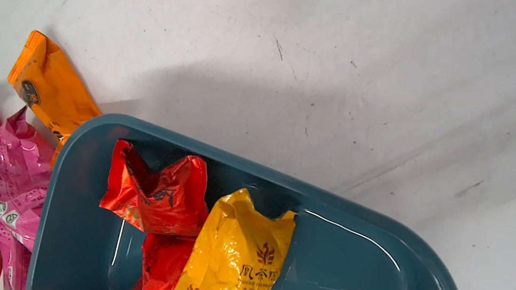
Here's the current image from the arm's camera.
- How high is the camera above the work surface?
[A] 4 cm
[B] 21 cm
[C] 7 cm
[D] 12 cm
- [B] 21 cm
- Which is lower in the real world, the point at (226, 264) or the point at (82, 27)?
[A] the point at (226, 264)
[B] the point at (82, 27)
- [B] the point at (82, 27)
